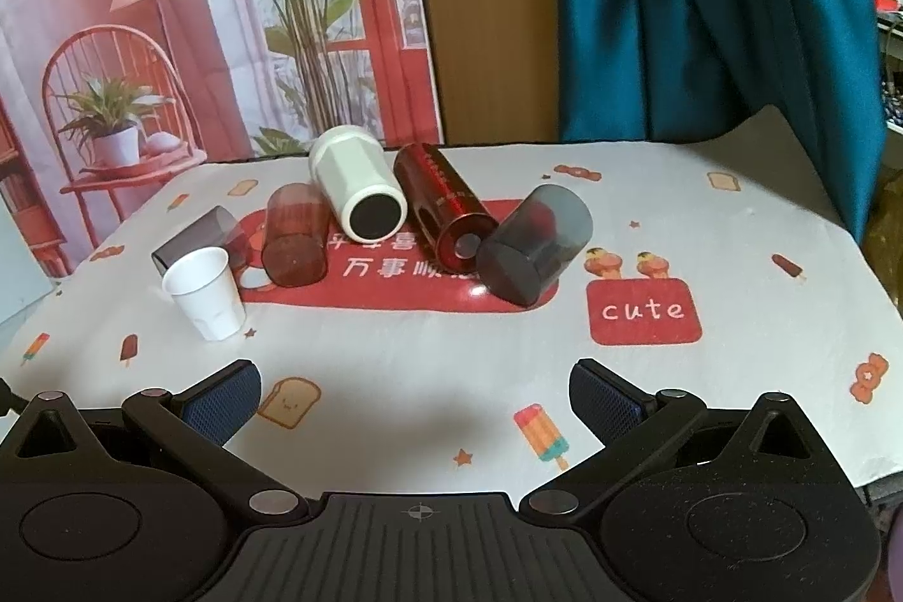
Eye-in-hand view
Give your best guess for how wide the brown translucent cup at pixel x=297, y=217 is. Tell me briefly. About 6.0 centimetres.
Which has the larger depth value, the brown translucent cup at pixel x=297, y=217 or the small white cup at pixel x=215, y=289? Answer in a sentence. The brown translucent cup is more distant.
